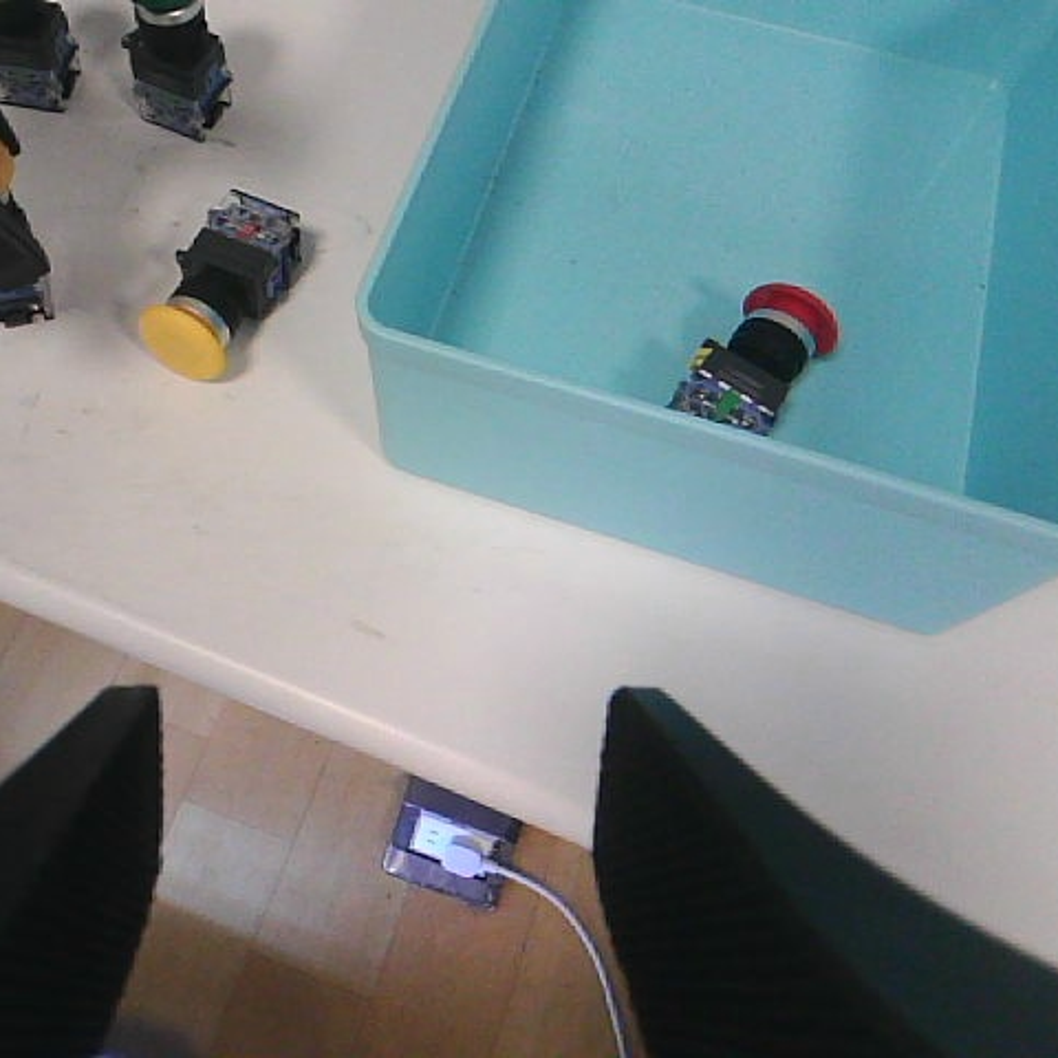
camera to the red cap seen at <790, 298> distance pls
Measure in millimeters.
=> 422 millimeters
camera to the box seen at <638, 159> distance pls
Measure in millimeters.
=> 499 millimeters
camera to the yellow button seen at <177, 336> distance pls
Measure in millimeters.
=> 424 millimeters
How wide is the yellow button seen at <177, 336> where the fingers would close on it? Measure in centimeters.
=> 3.6 centimeters
